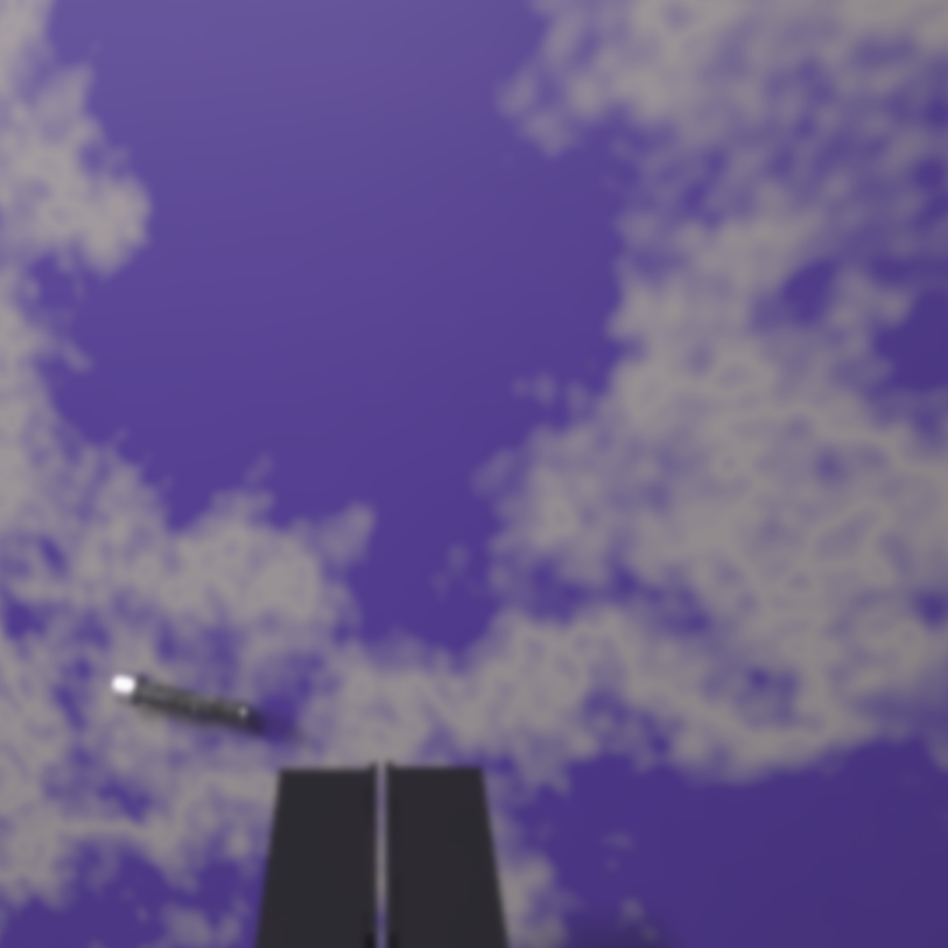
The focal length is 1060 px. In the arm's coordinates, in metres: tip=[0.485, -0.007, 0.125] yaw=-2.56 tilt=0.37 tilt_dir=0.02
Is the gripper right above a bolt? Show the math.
Bolt: pixel (204, 704)
Spot straight below the gripper: (460, 711)
Offset right in the image ~ -0.047 m
Offset up in the image ~ -0.003 m
Image right, in the arm's axes = (cos(yaw), sin(yaw)) = (cos(-2.56), sin(-2.56)) = (-0.836, -0.549)
Image up, in the arm's axes = (-sin(yaw), cos(yaw)) = (0.549, -0.836)
Move = offset right * image right + offset up * image up = -0.047 * (-0.836, -0.549) + (-0.003) * (0.549, -0.836) = (0.038, 0.028) m
Target = tip + move = (0.485, -0.007) + (0.038, 0.028) = (0.523, 0.021) m
Distance to move = sqrt(0.038**2 + 0.028**2) = 0.047 m
Lined up (within 0.02 m)? 0.047 >= 0.02, so no
